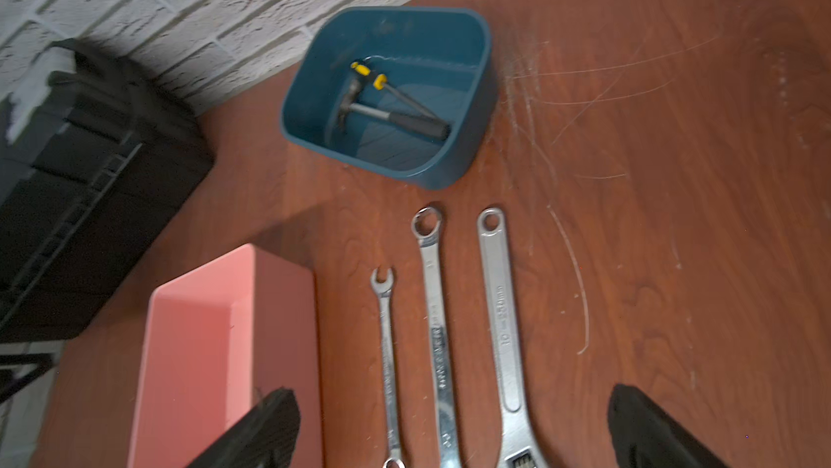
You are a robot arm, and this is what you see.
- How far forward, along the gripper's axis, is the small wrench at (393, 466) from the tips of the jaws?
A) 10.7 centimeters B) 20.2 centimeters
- A
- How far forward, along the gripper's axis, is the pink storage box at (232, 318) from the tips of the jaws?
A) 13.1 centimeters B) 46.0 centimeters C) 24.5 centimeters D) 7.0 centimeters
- C
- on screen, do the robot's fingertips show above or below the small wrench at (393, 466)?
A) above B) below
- A
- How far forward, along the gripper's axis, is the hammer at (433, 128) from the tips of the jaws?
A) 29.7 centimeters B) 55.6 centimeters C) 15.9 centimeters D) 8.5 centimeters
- A
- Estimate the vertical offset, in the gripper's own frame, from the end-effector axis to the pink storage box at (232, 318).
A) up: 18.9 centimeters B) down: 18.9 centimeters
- B
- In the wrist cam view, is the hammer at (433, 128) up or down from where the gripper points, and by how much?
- up: 1.1 centimeters
